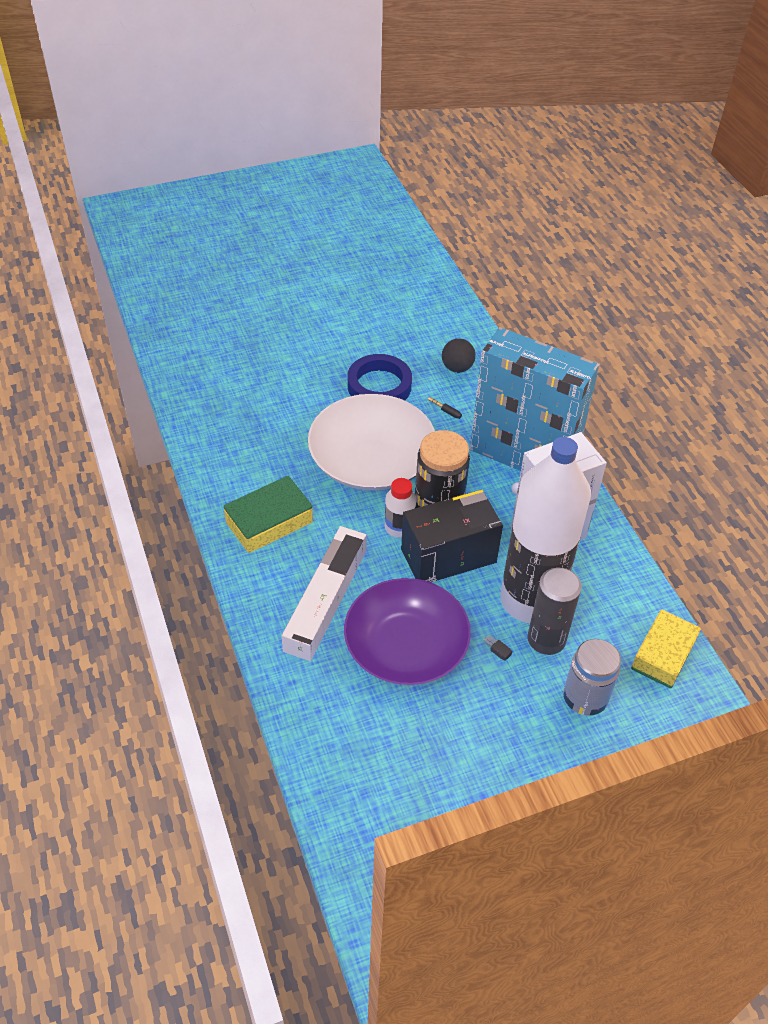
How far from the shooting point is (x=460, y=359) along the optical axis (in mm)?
1751

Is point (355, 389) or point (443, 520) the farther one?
point (355, 389)

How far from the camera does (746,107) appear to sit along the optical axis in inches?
134.70

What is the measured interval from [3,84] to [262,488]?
76.5 centimetres

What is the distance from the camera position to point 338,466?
64.65 inches

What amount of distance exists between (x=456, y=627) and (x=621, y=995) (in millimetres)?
488

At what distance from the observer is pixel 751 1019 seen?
74.20 inches

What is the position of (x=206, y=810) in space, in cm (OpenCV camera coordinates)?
(-15.2, 25.6, 91.2)

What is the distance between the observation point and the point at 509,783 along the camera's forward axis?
4.328ft

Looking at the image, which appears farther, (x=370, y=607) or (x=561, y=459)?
(x=370, y=607)

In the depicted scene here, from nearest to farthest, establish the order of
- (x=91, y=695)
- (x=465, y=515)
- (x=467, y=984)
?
(x=467, y=984)
(x=465, y=515)
(x=91, y=695)

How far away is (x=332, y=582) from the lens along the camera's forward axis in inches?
57.43

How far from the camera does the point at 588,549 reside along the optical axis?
1.56m

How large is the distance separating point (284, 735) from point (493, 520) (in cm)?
40.7

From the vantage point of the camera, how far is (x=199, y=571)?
8.149 feet

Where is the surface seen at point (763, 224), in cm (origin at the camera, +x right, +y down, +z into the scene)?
(121.5, -92.0, 341.0)

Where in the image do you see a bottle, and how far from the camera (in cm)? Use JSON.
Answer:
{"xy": [398, 505], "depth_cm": 151.2}

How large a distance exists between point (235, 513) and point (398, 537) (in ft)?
0.79
